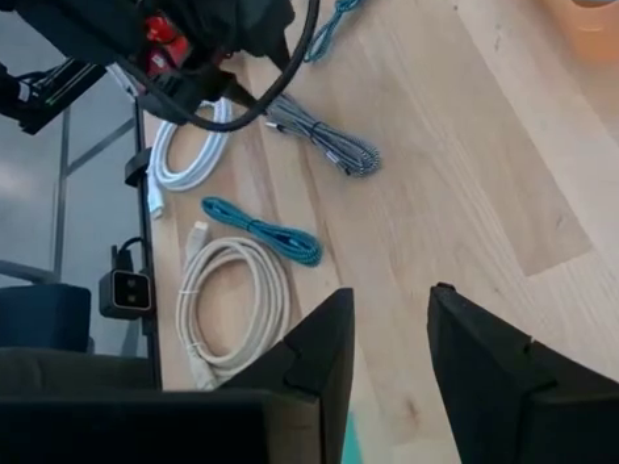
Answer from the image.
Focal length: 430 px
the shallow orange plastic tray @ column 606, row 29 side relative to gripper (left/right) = right
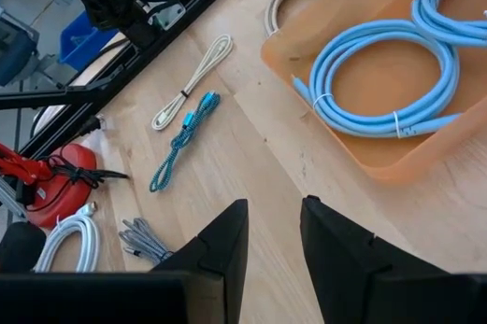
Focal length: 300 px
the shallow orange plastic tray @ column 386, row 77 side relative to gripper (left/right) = right
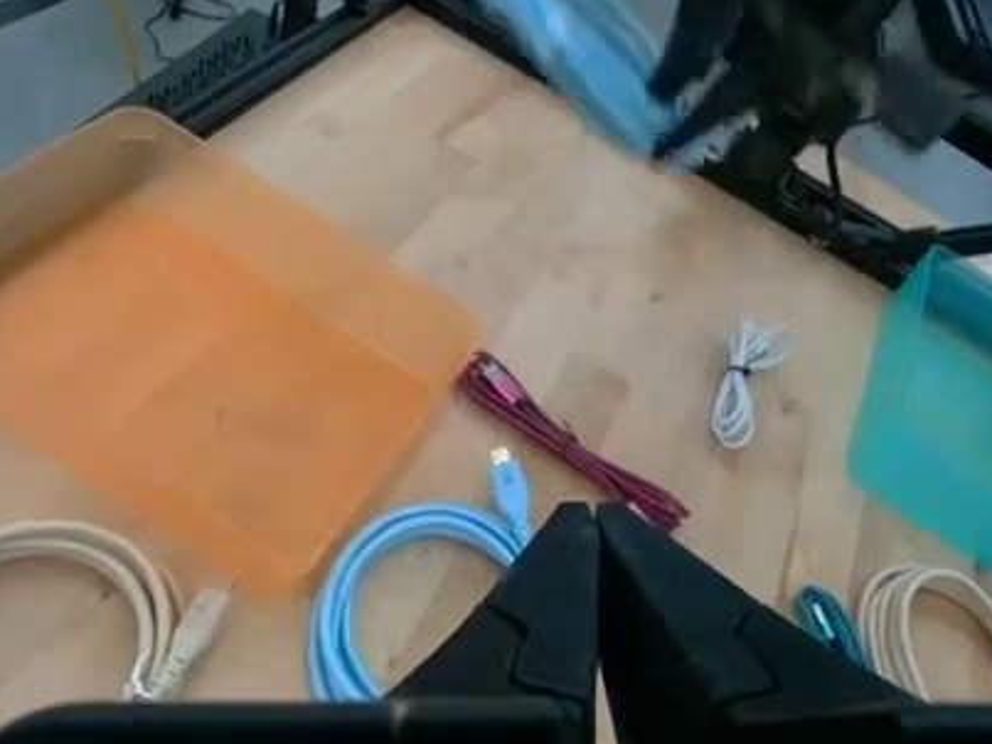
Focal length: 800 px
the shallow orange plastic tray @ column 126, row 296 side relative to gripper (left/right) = left
